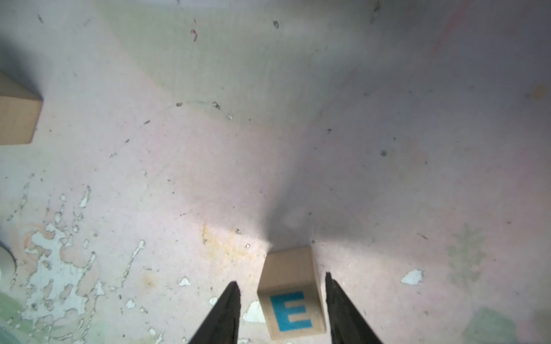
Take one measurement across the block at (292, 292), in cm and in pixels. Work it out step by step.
Real size ≈ 2.9 cm
Opposite edges: (259, 298), (320, 289)
Apparent size = √((320 − 259)² + (298 − 289)²) = 62 px
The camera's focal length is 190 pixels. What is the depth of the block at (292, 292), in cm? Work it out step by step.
Depth = focal length × real size ÷ apparent size = 190 × 2.9 ÷ 62 = 8.9 cm
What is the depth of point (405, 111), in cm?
9.7
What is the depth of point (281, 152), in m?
0.107
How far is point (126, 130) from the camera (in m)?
0.112
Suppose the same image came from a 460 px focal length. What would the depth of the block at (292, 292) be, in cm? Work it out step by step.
Depth = focal length × real size ÷ apparent size = 460 × 2.9 ÷ 62 = 21.5 cm
